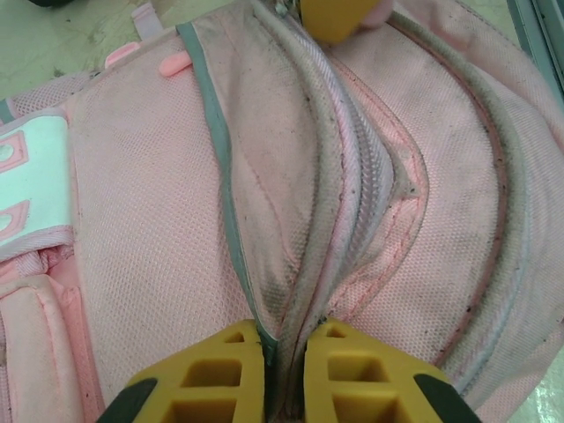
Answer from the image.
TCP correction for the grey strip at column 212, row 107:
left: 0.032 m; up: 0.045 m
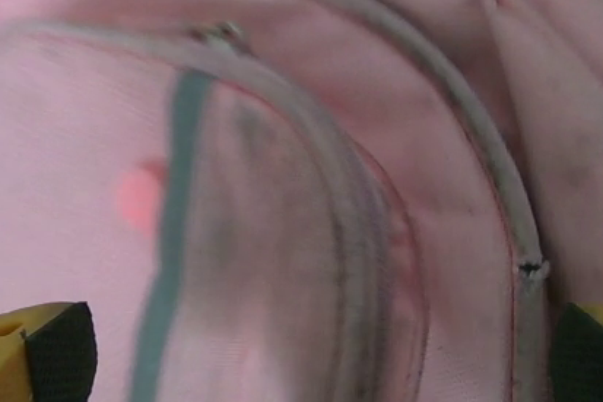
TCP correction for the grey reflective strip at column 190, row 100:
left: 0.032 m; up: 0.015 m
